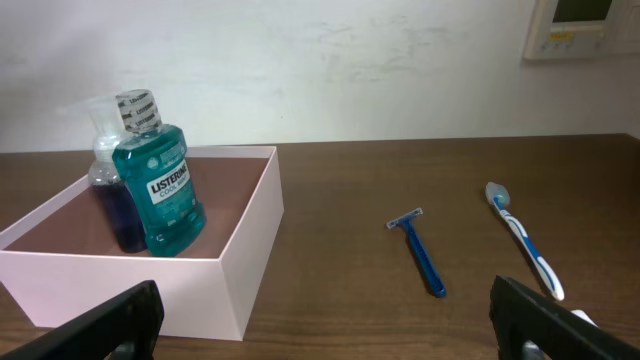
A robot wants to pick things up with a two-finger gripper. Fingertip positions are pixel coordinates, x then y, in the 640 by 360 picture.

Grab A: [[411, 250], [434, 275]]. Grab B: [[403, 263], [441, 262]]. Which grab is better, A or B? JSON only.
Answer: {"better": "B", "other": "too_narrow"}

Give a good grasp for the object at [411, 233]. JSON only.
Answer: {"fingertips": [[401, 249], [433, 250]]}

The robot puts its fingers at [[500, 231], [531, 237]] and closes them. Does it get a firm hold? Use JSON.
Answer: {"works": true}

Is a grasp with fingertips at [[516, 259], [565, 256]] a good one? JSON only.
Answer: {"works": false, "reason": "off_balance"}

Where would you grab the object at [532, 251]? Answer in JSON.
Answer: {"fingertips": [[502, 234], [530, 235]]}

